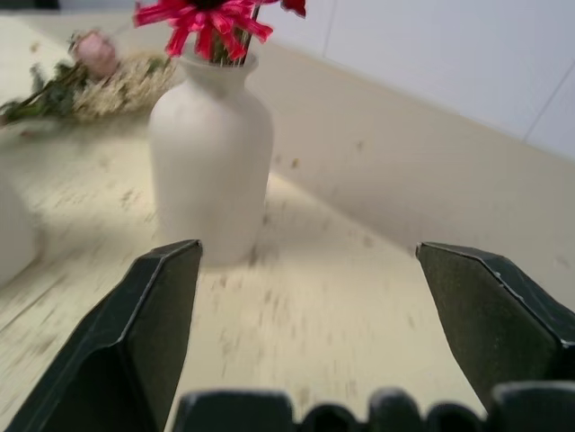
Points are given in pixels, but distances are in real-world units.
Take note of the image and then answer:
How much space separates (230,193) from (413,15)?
518 millimetres

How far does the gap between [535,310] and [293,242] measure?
0.754 feet

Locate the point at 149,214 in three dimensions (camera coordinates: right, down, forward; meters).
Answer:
(-0.108, -0.001, 0.286)

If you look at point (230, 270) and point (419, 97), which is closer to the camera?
point (230, 270)

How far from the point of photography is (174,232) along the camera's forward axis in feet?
0.748

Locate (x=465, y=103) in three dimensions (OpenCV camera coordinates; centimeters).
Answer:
(29.1, -18.0, 56.4)

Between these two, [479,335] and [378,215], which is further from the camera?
[378,215]

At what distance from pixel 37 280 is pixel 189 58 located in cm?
16.6

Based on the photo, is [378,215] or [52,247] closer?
[52,247]

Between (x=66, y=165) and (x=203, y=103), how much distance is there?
205 millimetres

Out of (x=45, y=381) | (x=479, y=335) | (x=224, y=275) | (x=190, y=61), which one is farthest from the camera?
(x=224, y=275)

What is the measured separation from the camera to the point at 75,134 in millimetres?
359

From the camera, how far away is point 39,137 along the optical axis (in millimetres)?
344

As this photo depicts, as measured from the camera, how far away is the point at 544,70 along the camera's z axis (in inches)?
19.37

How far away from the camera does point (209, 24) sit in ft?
0.453

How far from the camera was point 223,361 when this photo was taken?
0.201 meters

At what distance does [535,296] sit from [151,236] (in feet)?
0.818

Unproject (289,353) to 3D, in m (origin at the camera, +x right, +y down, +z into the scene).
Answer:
(0.004, 0.082, 0.213)

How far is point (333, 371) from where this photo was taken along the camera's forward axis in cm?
20.9

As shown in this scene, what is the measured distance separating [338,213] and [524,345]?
26.8cm

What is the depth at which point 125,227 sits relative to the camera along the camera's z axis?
0.885 ft

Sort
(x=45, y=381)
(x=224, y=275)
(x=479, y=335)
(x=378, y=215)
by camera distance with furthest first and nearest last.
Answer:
(x=378, y=215)
(x=224, y=275)
(x=479, y=335)
(x=45, y=381)

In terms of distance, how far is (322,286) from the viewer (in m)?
0.259
